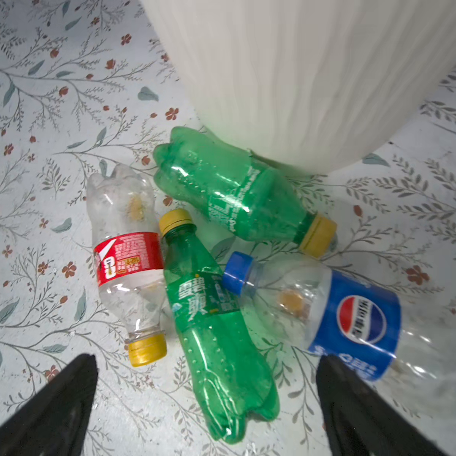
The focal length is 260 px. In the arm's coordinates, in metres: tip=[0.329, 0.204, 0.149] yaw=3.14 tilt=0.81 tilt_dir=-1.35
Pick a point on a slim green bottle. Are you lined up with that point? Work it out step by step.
Slim green bottle: at (211, 323)
Spot straight below the gripper: (231, 343)
Error right in the image ≈ -0.012 m
Error up in the image ≈ 0.012 m
Image right, in the arm's axes = (cos(yaw), sin(yaw)) = (cos(3.14), sin(3.14)) = (-1.000, 0.002)
Image up, in the arm's axes = (-sin(yaw), cos(yaw)) = (-0.002, -1.000)
Move = error right × image right + error up × image up = -0.012 × (-1.000, 0.002) + 0.012 × (-0.002, -1.000) = (0.012, -0.012) m
Goal = tip + move = (0.329, 0.204) + (0.012, -0.012) = (0.341, 0.192) m
Distance to move = √(0.012² + (-0.012)²) = 0.017 m
Lined up (within 0.02 m)? 0.017 < 0.02, so yes
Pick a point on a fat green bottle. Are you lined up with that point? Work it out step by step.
Fat green bottle: at (235, 193)
Spot straight below the gripper: (231, 343)
Error right in the image ≈ 0.007 m
Error up in the image ≈ 0.098 m
Image right, in the arm's axes = (cos(yaw), sin(yaw)) = (cos(3.14), sin(3.14)) = (-1.000, 0.002)
Image up, in the arm's axes = (-sin(yaw), cos(yaw)) = (-0.002, -1.000)
Move = error right × image right + error up × image up = 0.007 × (-1.000, 0.002) + 0.098 × (-0.002, -1.000) = (-0.007, -0.098) m
Goal = tip + move = (0.329, 0.204) + (-0.007, -0.098) = (0.322, 0.106) m
Distance to move = √((-0.007)² + (-0.098)²) = 0.098 m
Lined up (within 0.02 m)? 0.098 ≥ 0.02, so no
